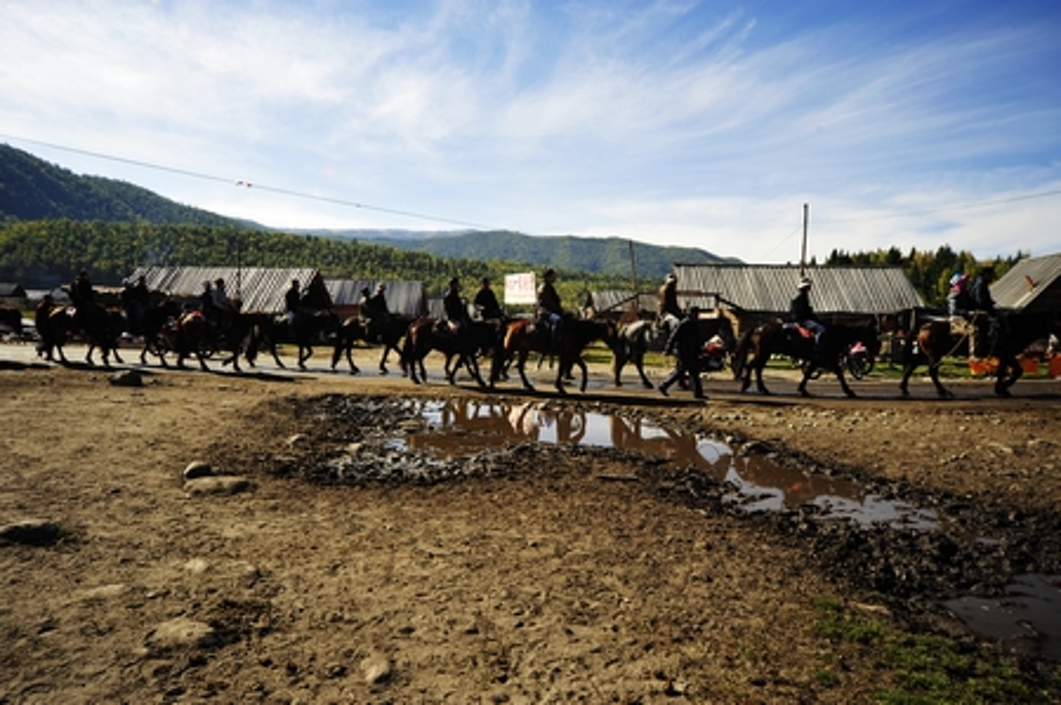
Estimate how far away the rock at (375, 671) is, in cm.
319.7
